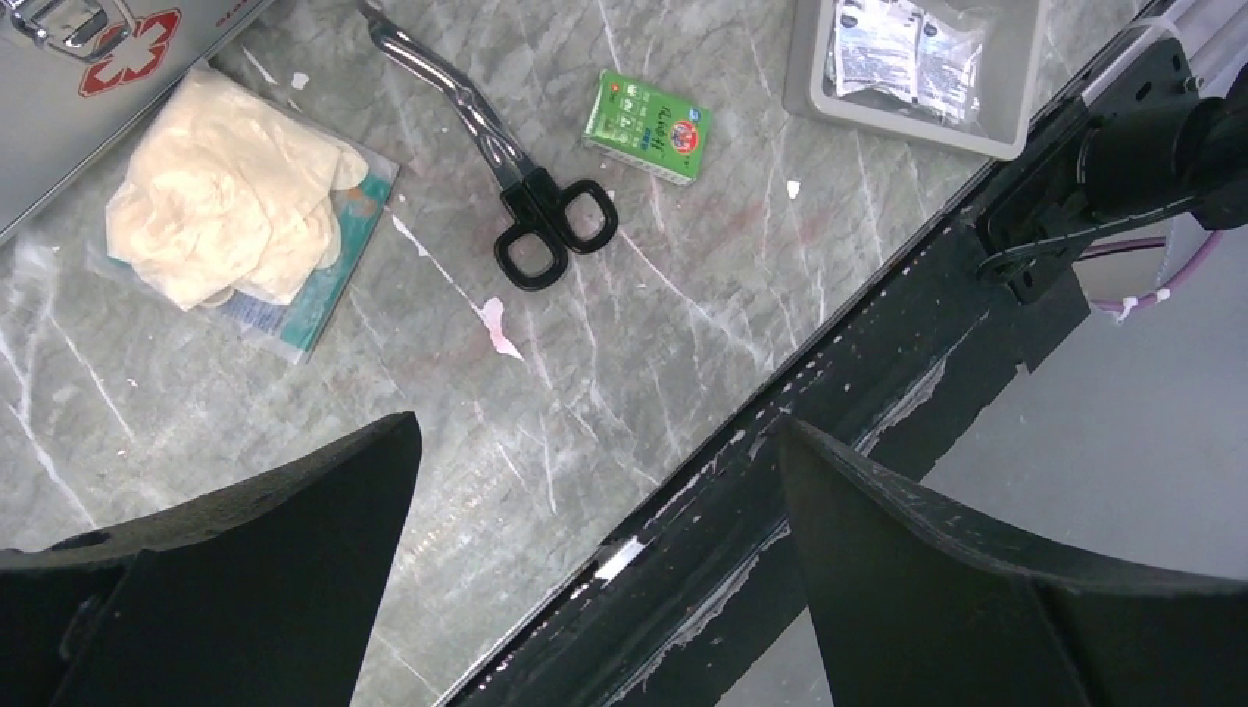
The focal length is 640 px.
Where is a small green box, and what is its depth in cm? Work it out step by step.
Pixel: (648, 125)
Opposite edges: (593, 107), (703, 150)
Apparent size = √((703 - 593)² + (150 - 107)²) = 118 px
True size ≈ 5.7 cm
Depth = focal length × true size / apparent size = 640 × 5.7 / 118 = 30.9 cm
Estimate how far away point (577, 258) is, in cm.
31.3
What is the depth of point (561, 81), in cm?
29.8
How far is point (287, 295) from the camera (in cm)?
26.8
